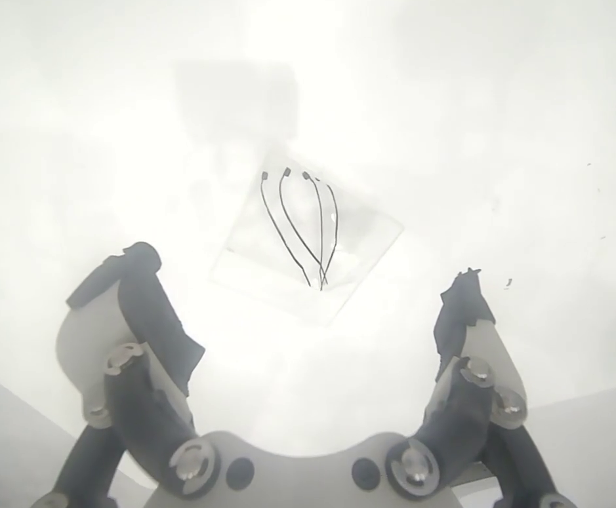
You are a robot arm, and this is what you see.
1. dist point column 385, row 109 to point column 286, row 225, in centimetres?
About 10.1 cm.
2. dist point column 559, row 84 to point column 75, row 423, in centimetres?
About 51.8 cm.
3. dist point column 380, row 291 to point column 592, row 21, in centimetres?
About 21.1 cm.
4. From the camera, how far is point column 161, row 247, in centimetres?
About 22.4 cm.
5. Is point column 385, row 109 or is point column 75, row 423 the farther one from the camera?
Point column 75, row 423.
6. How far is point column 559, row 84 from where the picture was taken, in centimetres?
About 18.8 cm.
